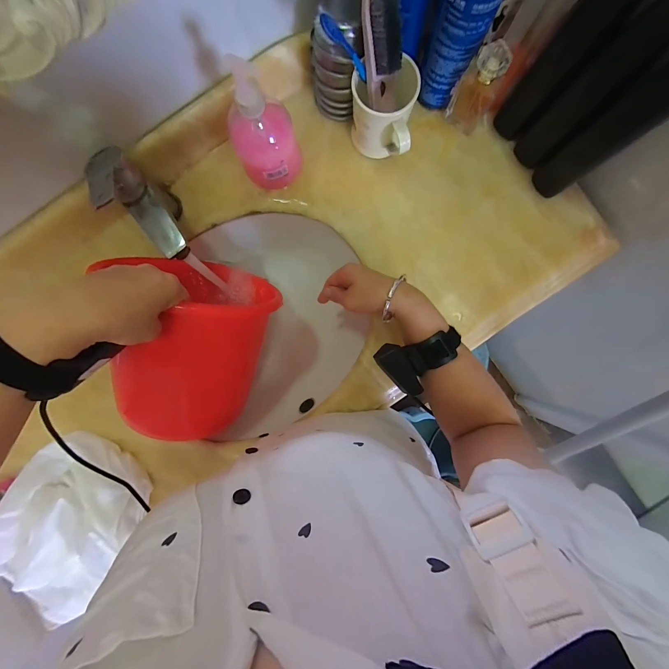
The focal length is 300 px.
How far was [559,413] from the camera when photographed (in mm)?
1041

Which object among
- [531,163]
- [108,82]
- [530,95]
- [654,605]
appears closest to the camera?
[654,605]

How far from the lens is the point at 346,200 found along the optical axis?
0.448 m

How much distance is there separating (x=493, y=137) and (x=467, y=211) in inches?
4.62

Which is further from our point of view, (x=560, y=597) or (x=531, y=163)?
(x=531, y=163)

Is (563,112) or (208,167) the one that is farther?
(208,167)

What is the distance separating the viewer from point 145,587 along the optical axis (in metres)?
0.174

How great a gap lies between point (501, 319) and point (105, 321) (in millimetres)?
481

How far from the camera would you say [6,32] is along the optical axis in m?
0.225

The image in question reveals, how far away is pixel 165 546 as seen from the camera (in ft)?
0.646

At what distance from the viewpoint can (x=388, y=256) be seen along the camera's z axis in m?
0.453

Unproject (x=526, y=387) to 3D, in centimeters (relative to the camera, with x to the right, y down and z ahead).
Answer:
(72.6, 20.2, 113.9)

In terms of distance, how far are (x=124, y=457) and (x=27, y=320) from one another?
333 millimetres

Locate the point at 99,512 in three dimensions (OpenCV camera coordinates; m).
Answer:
(-0.335, 0.255, 0.430)

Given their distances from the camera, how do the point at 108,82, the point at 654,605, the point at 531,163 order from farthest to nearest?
the point at 531,163, the point at 108,82, the point at 654,605

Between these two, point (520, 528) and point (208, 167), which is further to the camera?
point (208, 167)

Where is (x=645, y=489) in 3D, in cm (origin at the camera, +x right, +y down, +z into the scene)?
(109.8, 54.8, 106.3)

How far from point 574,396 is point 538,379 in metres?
0.139

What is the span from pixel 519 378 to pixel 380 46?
45.68 inches

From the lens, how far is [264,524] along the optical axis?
20.0cm

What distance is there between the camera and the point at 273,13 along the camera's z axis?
354 millimetres

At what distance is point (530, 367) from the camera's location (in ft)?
3.520

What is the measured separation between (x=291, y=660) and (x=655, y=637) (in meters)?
0.156
